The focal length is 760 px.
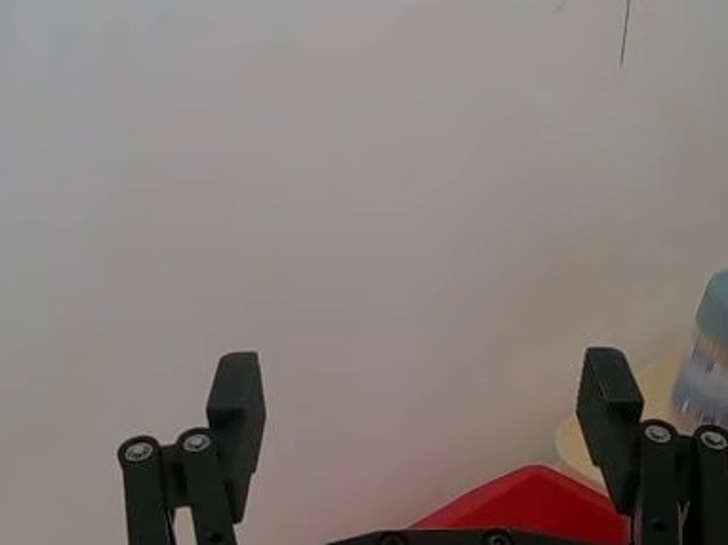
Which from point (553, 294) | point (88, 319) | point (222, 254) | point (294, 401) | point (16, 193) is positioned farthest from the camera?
point (553, 294)

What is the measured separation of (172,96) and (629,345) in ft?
1.48

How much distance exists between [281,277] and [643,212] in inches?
13.47

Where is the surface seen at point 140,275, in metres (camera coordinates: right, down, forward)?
(-0.113, 0.002, 0.390)

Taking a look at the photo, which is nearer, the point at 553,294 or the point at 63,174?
the point at 63,174

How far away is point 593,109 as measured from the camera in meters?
0.56

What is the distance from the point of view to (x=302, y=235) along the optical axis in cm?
44.0

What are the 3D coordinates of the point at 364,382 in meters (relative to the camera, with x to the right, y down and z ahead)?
(0.001, 0.071, 0.486)

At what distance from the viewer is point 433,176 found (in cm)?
48.7

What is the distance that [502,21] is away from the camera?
49.6 centimetres

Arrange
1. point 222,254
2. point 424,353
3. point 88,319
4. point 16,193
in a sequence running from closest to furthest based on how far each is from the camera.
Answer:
point 16,193
point 88,319
point 222,254
point 424,353

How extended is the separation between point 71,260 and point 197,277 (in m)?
0.06

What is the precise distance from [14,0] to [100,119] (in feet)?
0.19

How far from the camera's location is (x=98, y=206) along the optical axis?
372 millimetres

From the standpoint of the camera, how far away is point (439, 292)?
20.05 inches

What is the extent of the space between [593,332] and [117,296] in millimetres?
393

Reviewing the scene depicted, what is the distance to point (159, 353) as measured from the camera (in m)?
0.40

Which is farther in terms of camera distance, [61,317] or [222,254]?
[222,254]

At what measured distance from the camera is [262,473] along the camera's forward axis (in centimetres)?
45.3

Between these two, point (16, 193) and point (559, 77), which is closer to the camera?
point (16, 193)

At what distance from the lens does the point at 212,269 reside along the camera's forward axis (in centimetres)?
41.2

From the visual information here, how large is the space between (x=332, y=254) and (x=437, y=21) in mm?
157

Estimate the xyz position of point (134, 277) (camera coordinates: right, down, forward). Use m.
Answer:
(-0.115, 0.003, 0.388)
